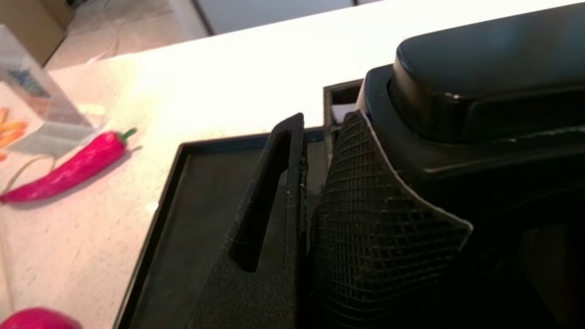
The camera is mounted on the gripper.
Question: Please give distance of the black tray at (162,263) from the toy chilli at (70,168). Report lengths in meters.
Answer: 0.182 m.

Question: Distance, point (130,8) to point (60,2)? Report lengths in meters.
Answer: 0.467 m.

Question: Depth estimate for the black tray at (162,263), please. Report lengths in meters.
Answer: 0.413 m.

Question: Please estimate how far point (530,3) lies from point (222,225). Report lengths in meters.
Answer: 0.393 m.

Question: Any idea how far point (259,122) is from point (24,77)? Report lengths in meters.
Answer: 0.288 m.

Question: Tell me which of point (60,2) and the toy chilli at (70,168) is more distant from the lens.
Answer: Point (60,2).

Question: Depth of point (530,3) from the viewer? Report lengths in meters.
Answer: 0.469 m.

